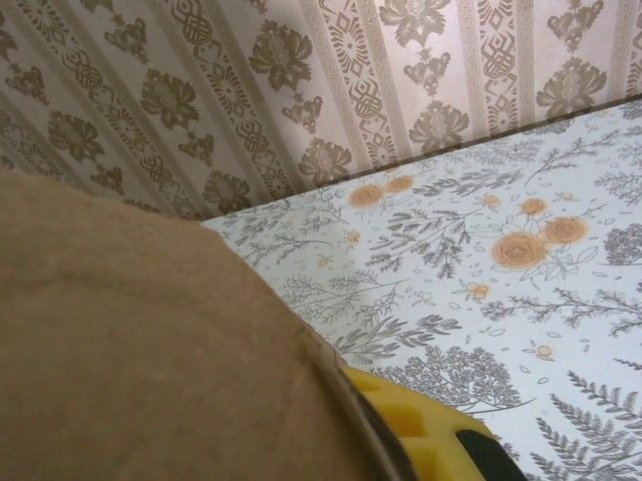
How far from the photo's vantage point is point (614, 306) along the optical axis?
267 mm

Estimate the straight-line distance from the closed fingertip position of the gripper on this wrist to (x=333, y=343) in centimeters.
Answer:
23.8

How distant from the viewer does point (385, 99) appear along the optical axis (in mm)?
436

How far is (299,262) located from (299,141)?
0.508ft

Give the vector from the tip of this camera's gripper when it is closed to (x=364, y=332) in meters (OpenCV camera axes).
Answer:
(0.032, 0.040, 0.230)

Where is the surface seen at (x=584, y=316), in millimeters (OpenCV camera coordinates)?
(181, 53, 270)

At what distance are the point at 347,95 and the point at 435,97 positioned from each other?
0.098 m

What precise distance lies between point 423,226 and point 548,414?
195 mm

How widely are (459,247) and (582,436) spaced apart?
0.170 meters

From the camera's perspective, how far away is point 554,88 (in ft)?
1.377

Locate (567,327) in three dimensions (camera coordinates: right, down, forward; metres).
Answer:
(0.168, 0.060, 0.268)

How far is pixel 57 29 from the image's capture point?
39.8cm

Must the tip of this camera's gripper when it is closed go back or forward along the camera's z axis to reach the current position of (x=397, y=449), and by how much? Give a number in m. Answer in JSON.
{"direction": "back", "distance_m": 0.035}

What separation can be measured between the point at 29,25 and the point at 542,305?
544mm

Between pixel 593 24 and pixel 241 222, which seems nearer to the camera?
pixel 593 24

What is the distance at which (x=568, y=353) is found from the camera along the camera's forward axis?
256 mm

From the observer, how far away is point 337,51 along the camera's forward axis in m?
0.403

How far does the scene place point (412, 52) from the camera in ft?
1.315

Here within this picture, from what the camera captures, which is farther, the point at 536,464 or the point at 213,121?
the point at 213,121

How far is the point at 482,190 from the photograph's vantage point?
393 mm

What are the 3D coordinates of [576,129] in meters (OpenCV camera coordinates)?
(0.266, -0.116, 0.408)

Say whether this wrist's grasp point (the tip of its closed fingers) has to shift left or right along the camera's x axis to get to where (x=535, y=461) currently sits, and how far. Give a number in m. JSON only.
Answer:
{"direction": "right", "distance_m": 0.120}

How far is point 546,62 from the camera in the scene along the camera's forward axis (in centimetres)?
40.3

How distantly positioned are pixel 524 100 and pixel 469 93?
6.2 centimetres

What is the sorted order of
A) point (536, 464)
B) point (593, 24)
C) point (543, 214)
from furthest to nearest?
1. point (593, 24)
2. point (543, 214)
3. point (536, 464)

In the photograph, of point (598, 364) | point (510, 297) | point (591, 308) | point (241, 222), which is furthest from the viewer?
point (241, 222)
